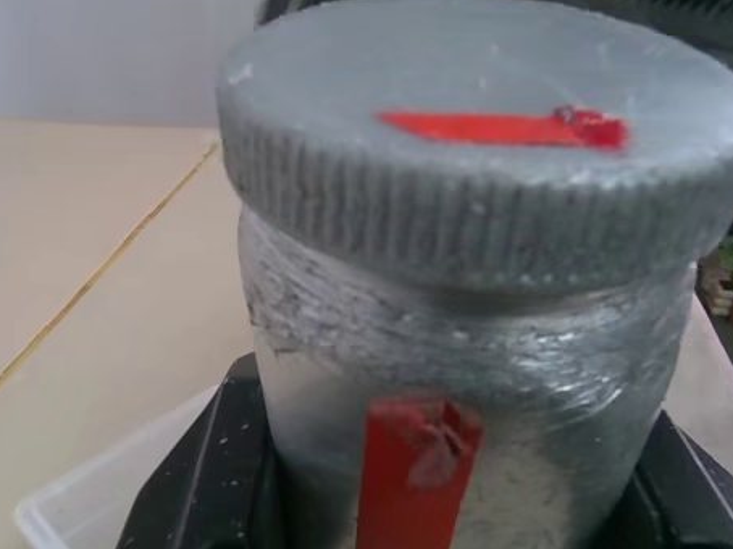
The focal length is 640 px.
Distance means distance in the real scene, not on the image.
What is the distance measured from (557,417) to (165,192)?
523mm

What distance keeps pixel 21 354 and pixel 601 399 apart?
362 millimetres

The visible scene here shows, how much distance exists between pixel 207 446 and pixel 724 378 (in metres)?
0.322

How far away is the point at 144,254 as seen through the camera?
1.462 ft

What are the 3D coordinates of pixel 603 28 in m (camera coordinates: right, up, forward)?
(0.026, 0.027, 0.071)

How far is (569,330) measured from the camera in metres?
0.052

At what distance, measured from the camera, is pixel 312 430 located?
6.0 centimetres

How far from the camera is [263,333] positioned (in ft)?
0.197

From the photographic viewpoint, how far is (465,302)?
2.01 inches

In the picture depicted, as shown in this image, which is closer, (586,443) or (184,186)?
(586,443)

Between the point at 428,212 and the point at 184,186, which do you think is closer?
the point at 428,212

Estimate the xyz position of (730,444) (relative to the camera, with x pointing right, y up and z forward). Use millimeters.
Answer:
(162, -76, 277)

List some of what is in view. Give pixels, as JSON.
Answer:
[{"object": "box", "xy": [105, 498]}]

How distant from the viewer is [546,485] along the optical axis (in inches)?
2.27

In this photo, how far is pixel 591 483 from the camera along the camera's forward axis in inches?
2.38

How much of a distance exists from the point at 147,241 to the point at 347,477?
435 millimetres

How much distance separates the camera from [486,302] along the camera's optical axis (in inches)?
2.01

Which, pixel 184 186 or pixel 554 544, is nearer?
pixel 554 544
